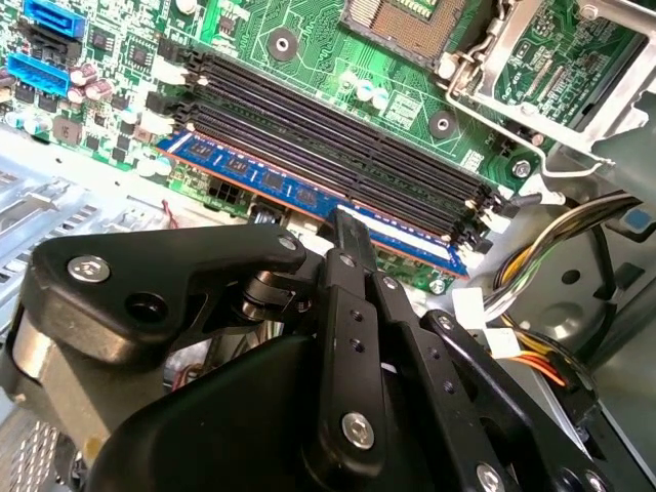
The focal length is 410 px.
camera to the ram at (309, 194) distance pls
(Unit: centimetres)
16.7
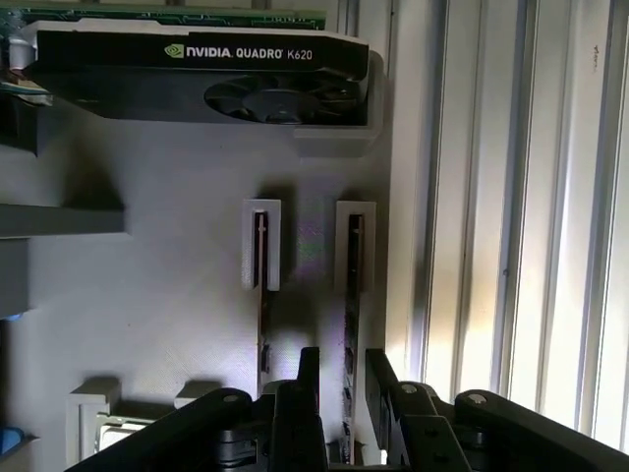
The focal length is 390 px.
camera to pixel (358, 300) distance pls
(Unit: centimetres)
15.7
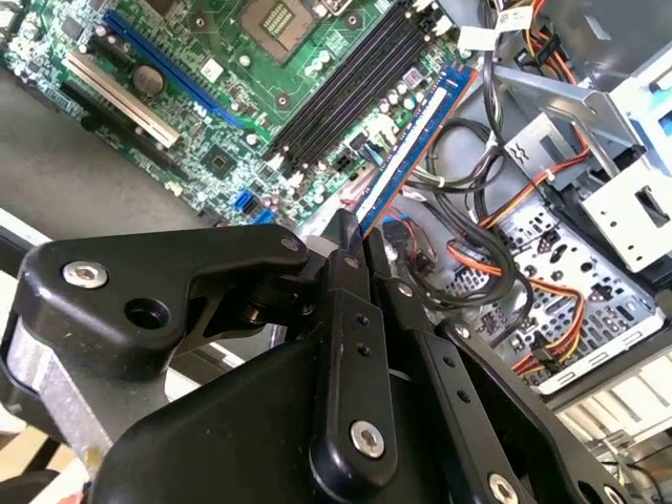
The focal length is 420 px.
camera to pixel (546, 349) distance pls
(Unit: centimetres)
26.0
